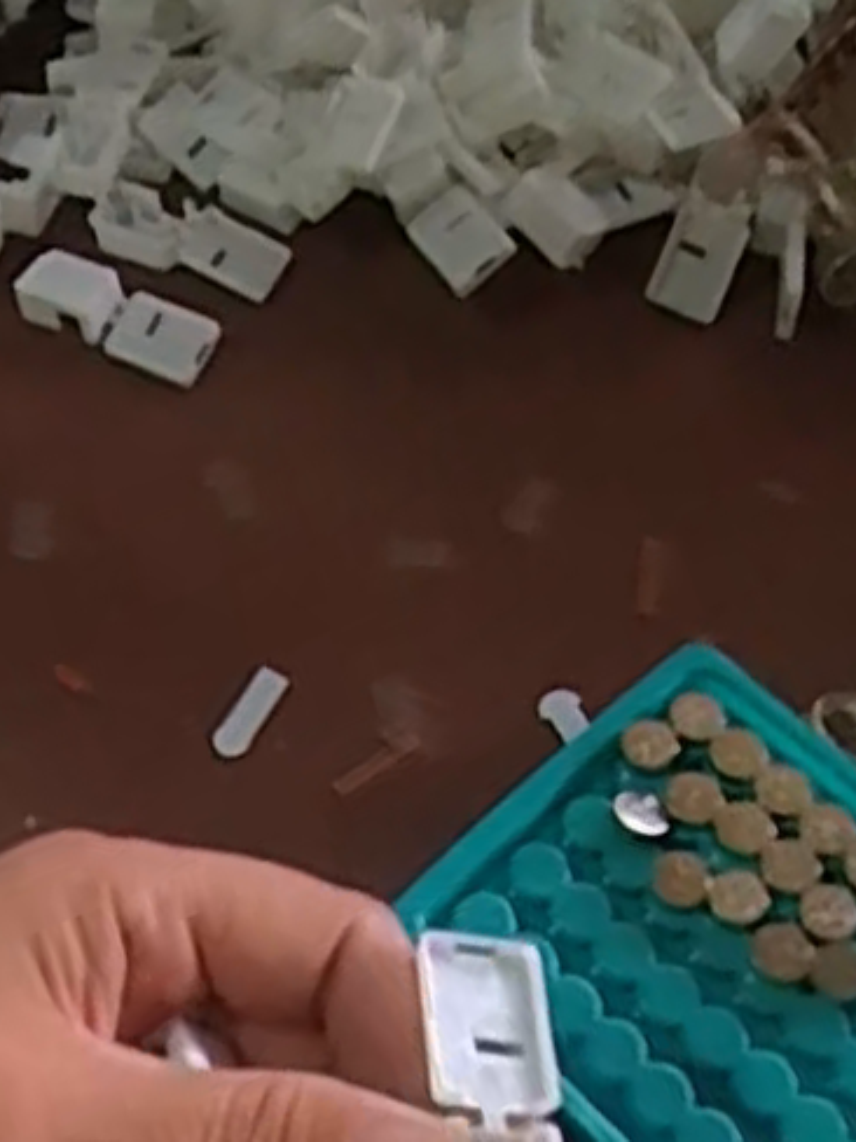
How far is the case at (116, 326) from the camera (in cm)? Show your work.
Endpoints: (20, 273), (213, 356)
Real size ≈ 5.6 cm
Apparent size = √((213 − 20)² + (356 − 273)²) = 210 px
Focal length ≈ 1580 px
Distance = focal length × real size ÷ apparent size = 1580 × 5.6 ÷ 210 = 42.1 cm
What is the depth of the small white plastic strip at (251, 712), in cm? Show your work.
Endpoints: (277, 670), (220, 757)
Real size ≈ 2.4 cm
Apparent size = √((277 − 220)² + (757 − 670)²) = 104 px
Distance = focal length × real size ÷ apparent size = 1580 × 2.4 ÷ 104 = 36.5 cm
